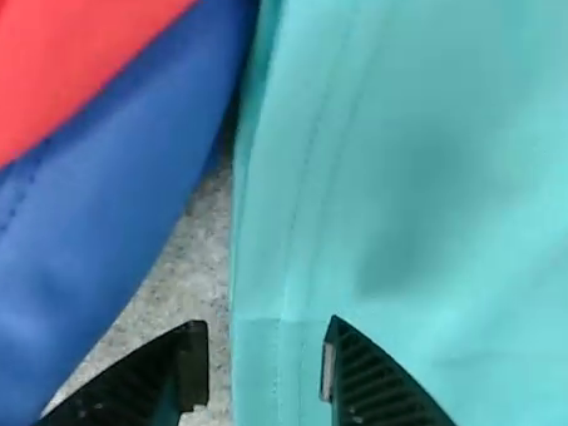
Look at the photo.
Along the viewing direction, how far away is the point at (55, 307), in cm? 8.6 cm
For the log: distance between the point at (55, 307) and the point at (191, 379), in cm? 3.6 cm
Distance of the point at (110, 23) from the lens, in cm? 6.4 cm
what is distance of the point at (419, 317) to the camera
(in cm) 13.4 cm
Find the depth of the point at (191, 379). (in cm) 11.2 cm
